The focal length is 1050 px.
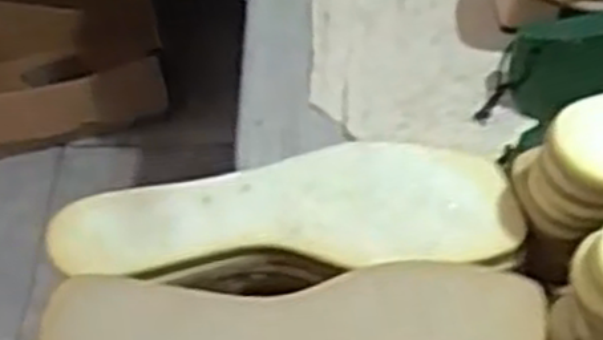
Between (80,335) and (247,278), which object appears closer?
(80,335)

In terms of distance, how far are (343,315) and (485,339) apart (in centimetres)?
6.8

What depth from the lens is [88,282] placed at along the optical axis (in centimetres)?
51.4

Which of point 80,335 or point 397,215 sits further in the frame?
point 397,215

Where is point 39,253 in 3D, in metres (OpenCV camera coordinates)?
(-0.412, 0.130, 1.649)

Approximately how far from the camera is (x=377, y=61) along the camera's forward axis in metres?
0.871

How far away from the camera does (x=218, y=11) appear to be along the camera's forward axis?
5.726 feet

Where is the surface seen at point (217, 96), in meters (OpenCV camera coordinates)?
(-0.142, -0.124, 1.755)

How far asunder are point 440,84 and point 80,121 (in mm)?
993

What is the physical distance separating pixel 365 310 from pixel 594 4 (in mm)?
398

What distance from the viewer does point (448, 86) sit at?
0.849m

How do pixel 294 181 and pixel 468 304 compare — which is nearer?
pixel 468 304

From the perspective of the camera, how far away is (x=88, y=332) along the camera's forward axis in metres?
0.494

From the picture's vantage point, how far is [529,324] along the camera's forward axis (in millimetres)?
503

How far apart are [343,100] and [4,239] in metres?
0.966

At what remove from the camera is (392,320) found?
50.9 cm

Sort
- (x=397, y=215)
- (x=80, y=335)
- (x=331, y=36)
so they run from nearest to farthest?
(x=80, y=335)
(x=397, y=215)
(x=331, y=36)

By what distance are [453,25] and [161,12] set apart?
37.36 inches

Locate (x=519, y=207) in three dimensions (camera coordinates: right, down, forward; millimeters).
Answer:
(115, 20, 555)

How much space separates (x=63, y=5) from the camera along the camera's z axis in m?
1.788

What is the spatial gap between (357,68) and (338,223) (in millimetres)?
330

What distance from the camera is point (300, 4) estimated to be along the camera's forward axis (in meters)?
0.931

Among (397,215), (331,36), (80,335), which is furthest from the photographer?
(331,36)
